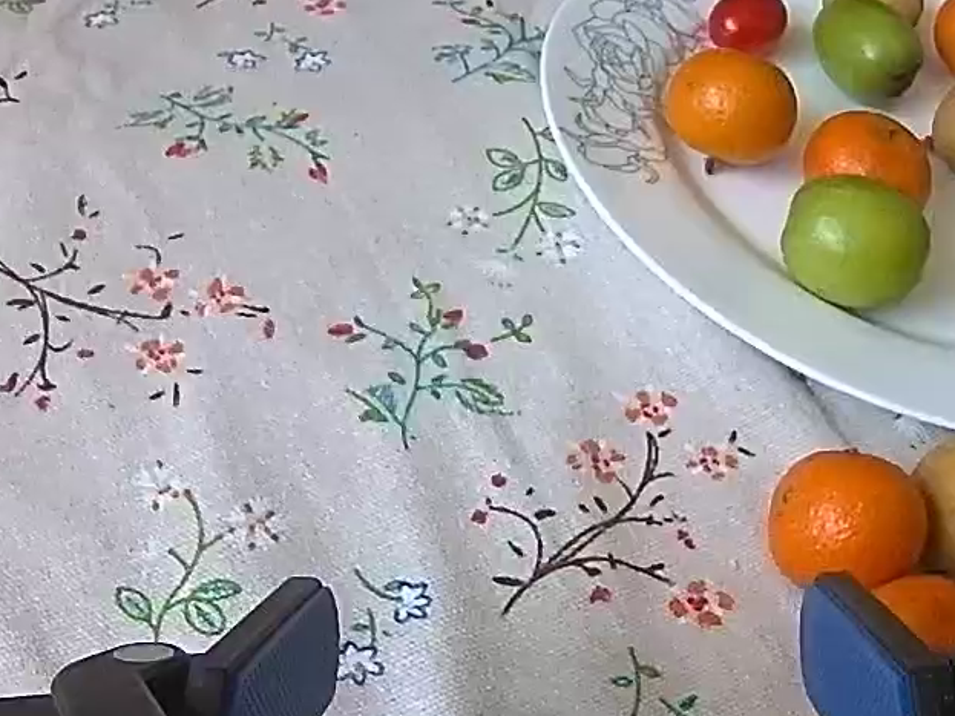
Quick one: the green fruit at [859, 243] narrower than 20 mm?
1) Yes
2) No

2

To be horizontally centred in the wrist-camera photo, does the green fruit at [859, 243] need to move right or left?
1) left
2) right

1

